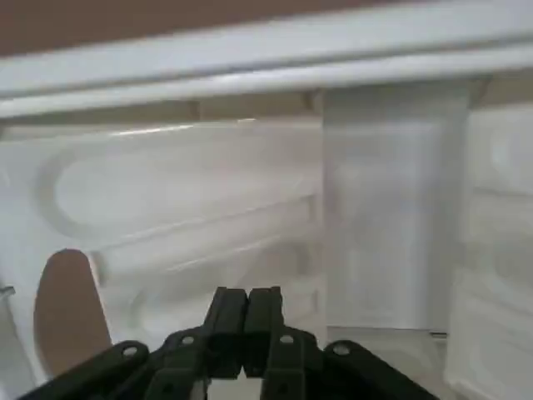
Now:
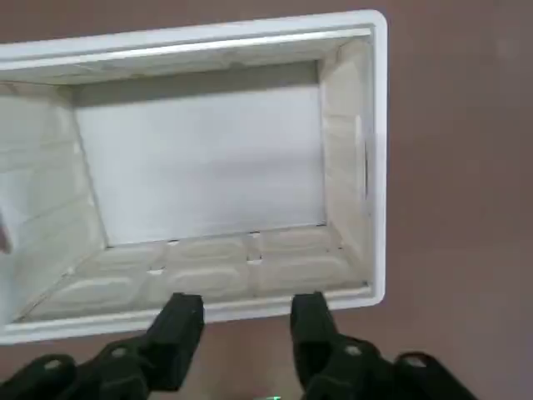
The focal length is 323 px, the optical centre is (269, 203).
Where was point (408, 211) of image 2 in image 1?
out of view
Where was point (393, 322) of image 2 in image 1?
out of view
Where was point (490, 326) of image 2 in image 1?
out of view
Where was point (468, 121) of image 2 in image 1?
out of view
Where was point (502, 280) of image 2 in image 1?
out of view
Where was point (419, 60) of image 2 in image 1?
out of view
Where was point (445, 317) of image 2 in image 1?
out of view
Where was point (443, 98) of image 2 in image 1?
out of view
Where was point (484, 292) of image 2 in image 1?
out of view
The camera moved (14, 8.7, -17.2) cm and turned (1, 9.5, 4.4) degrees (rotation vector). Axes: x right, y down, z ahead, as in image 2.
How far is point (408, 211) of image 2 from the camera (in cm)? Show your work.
In image 1: out of view, so can't triangulate
Depth by eye ≈ 45.0 cm
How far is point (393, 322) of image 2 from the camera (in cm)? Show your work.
In image 1: out of view, so can't triangulate
Depth by eye ≈ 50.6 cm
